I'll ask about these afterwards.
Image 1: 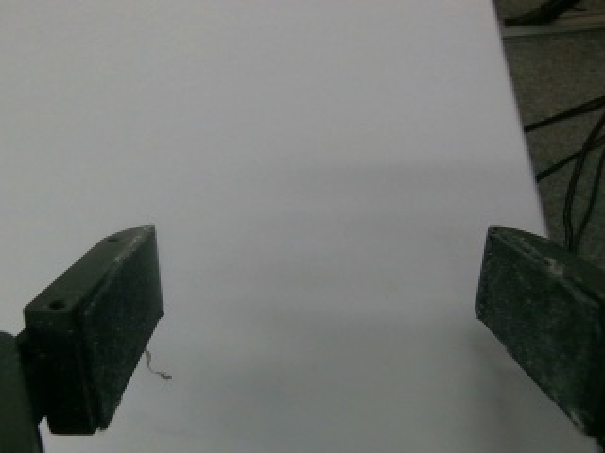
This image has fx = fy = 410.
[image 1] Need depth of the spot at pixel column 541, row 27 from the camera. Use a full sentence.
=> From the lens, the spot at pixel column 541, row 27 is about 108.8 cm away.
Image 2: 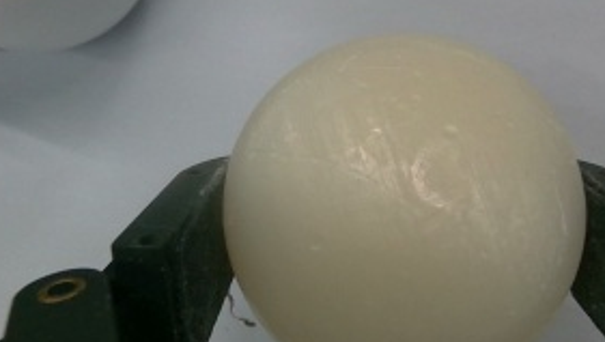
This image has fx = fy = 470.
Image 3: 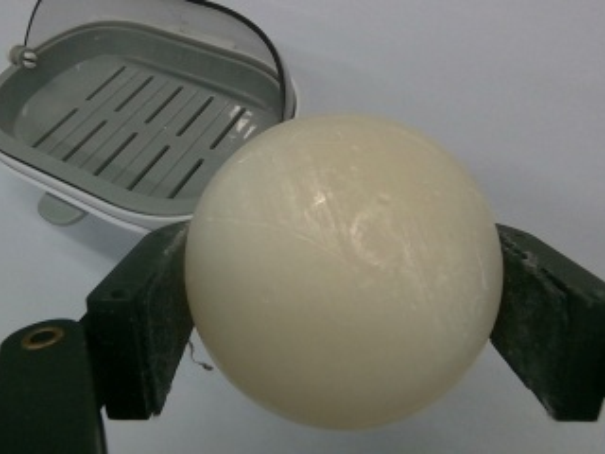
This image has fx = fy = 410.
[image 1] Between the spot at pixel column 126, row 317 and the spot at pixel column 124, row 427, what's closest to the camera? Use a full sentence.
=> Between the spot at pixel column 126, row 317 and the spot at pixel column 124, row 427, the one closer to the camera is the spot at pixel column 126, row 317.
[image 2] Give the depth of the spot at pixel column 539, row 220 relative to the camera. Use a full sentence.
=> Along the camera's viewing axis, the spot at pixel column 539, row 220 is 7.2 cm out.
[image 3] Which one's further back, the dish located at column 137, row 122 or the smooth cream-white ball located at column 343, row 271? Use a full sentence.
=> Between the dish located at column 137, row 122 and the smooth cream-white ball located at column 343, row 271, the more distant from the lens is the dish.
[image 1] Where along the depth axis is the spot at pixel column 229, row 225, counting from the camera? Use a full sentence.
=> Looking through the camera, the spot at pixel column 229, row 225 is about 14.4 cm away.
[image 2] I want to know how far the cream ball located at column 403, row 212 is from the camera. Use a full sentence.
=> The cream ball located at column 403, row 212 lies at roughly 7.1 cm from the camera.
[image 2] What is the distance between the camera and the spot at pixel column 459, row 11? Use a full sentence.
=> Along the camera's viewing axis, the spot at pixel column 459, row 11 is 14.8 cm out.
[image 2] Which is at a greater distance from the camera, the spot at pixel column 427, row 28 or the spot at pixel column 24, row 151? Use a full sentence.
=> When the spot at pixel column 427, row 28 and the spot at pixel column 24, row 151 are compared by camera distance, the farther is the spot at pixel column 24, row 151.
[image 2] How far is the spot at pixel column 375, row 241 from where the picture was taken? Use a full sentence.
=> Seen from the camera, the spot at pixel column 375, row 241 lies at a depth of 7.2 cm.
